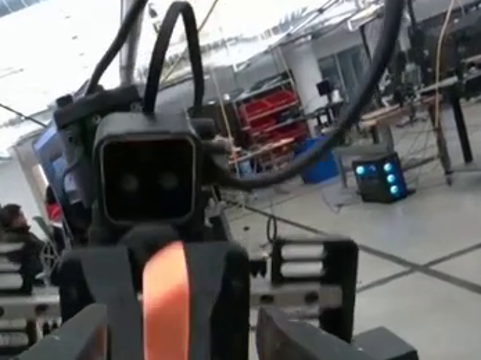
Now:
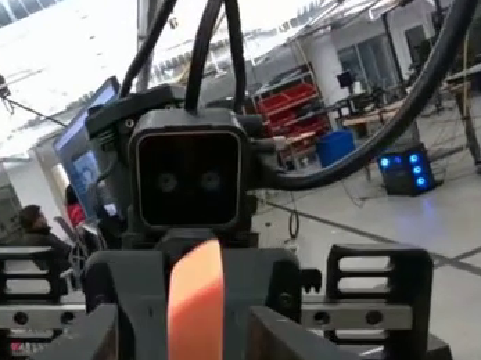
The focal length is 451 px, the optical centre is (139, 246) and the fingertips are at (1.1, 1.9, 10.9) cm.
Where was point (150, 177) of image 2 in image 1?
[114, 178]
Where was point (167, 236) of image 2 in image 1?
[130, 232]
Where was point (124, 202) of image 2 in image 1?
[89, 198]
